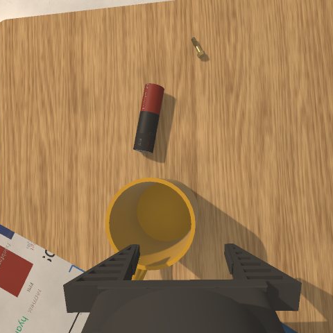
Query: How deep is the battery relative to the fingertips, in the gripper's pointing direction in inches? A rough figure will do.
Result: 4
Query: In image terms, is the battery left of the end effector? True or false?
Result: true
